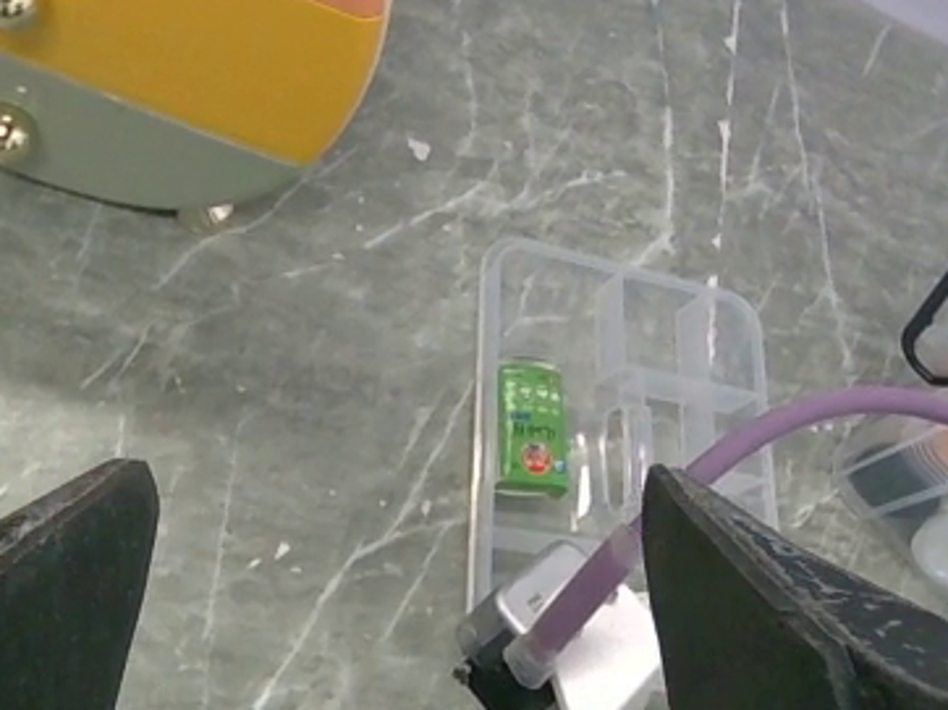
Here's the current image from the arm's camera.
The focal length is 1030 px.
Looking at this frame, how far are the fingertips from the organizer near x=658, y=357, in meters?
0.398 meters.
